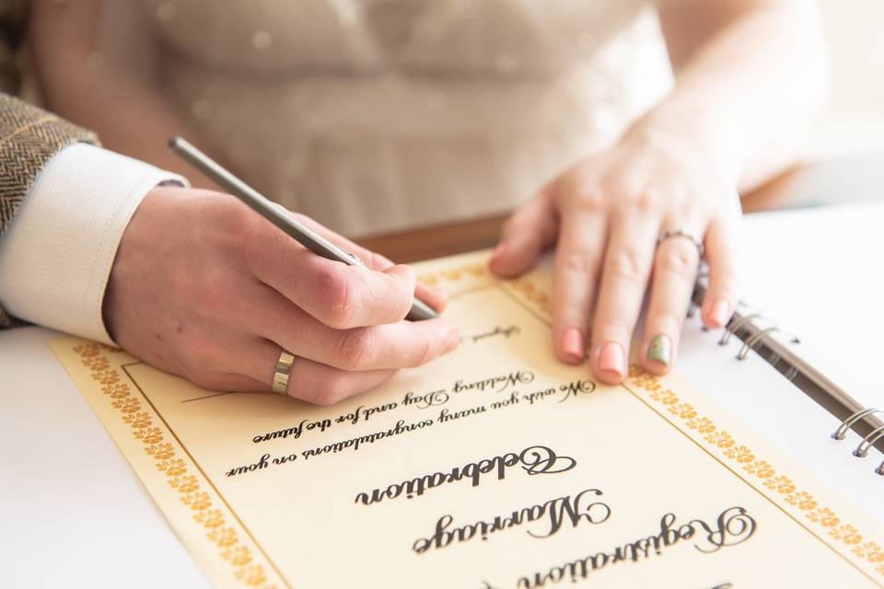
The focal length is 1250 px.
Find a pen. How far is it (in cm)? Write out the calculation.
Pixel: (279, 216)
Endpoints: (170, 141), (432, 317)
Span in pixels = √((432 − 170)² + (317 − 141)²) = 316 px
True span ≈ 12.5 cm
Distance from the camera = focal length × true span ÷ span in pixels = 1250 × 12.5 ÷ 316 = 49.4 cm
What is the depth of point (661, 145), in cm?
67.1
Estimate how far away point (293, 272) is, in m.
0.506
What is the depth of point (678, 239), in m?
0.616
